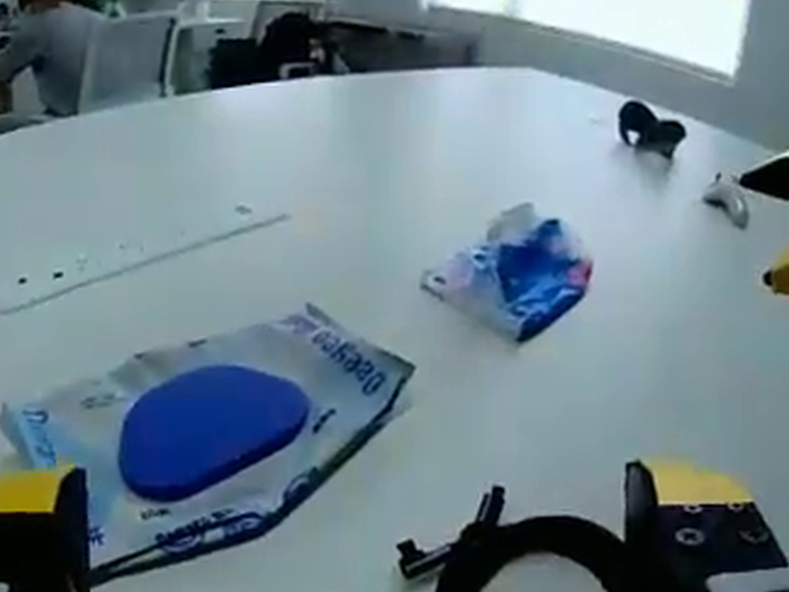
the white power strip vs the white table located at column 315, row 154, which is further away

The white table sits farther back.

What's the minimum gripper opening that fits around the blue tissue packet? Round it.

3 inches or so.

Estimate the distance that separates the white table and the blue tissue packet located at column 510, row 266. Round it.

roughly 15 inches

what is distance of the blue tissue packet to the camera
Round it.

Somewhere near 15 inches.

